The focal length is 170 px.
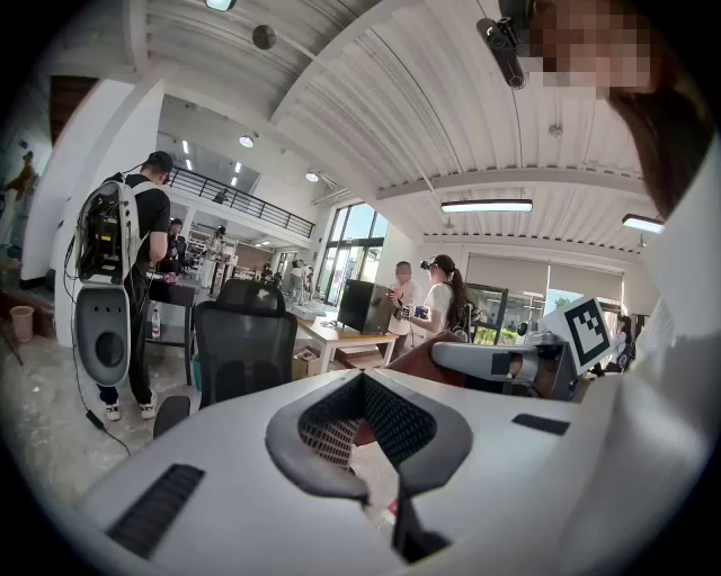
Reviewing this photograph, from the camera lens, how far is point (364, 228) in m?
6.095

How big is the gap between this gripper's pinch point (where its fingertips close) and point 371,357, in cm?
294.8

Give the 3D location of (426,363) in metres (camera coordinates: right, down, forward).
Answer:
(0.070, 0.084, 0.174)

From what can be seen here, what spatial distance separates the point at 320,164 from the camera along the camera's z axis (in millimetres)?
2037

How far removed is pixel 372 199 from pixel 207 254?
3.821 meters

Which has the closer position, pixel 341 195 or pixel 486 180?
pixel 486 180

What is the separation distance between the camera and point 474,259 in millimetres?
3691

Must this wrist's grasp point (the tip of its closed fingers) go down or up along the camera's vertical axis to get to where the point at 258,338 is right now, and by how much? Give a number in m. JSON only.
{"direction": "down", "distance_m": 0.206}

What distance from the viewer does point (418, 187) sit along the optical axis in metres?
2.285

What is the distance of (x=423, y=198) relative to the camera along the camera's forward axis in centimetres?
275.5

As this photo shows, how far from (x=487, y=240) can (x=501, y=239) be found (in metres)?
0.335

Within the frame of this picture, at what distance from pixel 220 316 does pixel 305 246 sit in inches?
299.13

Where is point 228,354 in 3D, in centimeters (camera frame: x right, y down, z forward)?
(-63.8, 31.4, 64.7)

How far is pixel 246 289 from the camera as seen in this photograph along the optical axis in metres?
0.789

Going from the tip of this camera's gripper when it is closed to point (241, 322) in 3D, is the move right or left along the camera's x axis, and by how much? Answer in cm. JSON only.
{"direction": "left", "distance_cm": 62.6}

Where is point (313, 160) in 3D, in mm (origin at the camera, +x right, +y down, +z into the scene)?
(-681, -1770, 1953)

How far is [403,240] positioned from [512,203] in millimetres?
3083

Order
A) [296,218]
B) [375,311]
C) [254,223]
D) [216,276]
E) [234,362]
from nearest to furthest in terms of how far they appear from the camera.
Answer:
[234,362] < [375,311] < [216,276] < [254,223] < [296,218]

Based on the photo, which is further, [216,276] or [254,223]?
[254,223]

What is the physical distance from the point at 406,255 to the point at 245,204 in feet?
21.038

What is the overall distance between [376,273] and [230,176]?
695.5 centimetres

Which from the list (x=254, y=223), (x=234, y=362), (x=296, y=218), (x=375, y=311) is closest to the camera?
(x=234, y=362)

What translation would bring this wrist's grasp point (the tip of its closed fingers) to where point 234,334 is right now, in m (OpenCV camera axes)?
(-0.639, 0.173, 0.593)

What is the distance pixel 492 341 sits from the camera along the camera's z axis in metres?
3.217

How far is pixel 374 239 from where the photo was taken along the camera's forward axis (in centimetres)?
568.9

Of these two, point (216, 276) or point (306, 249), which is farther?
point (306, 249)

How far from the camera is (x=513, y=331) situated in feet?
9.787
